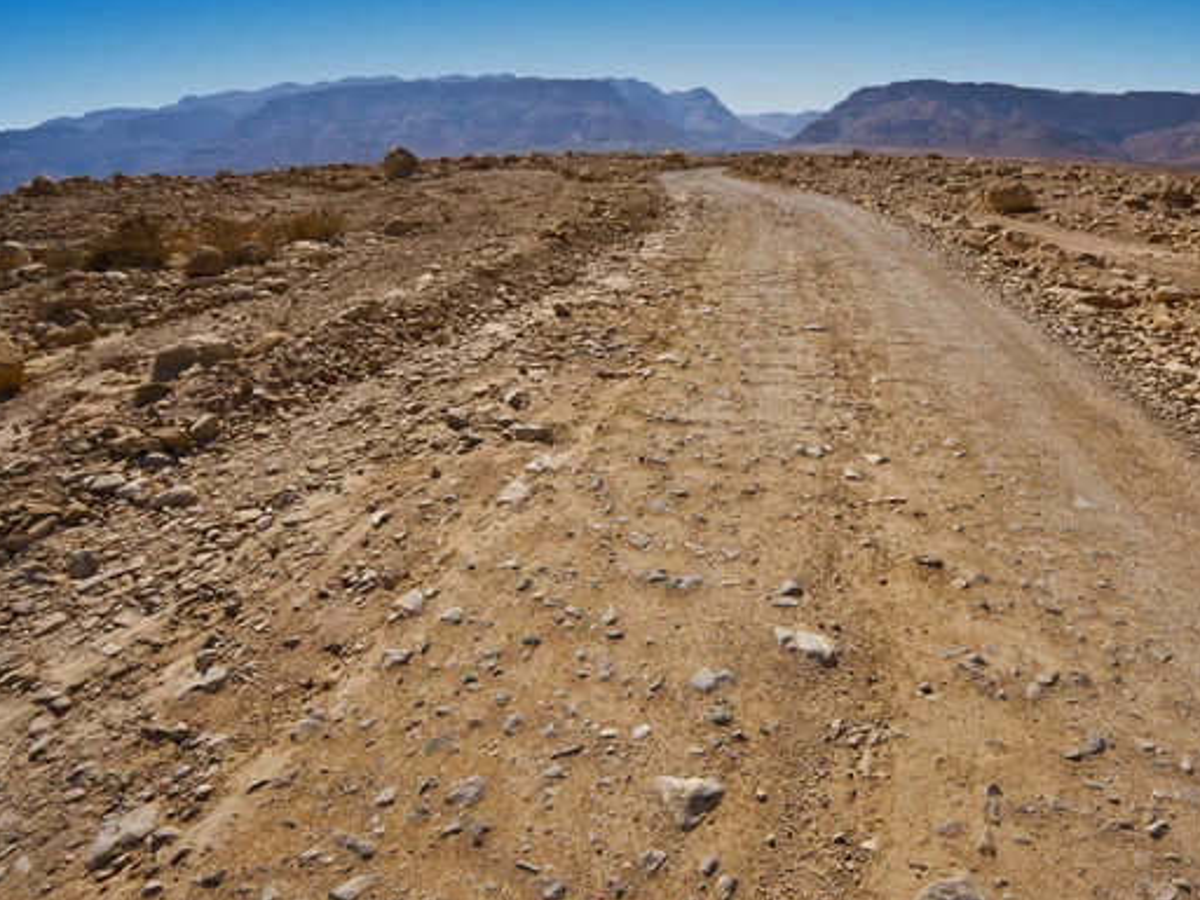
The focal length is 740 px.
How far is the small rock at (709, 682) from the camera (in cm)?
450.4
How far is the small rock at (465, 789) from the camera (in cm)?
387.7
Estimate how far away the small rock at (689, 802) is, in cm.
379.7
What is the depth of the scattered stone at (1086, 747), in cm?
400.8
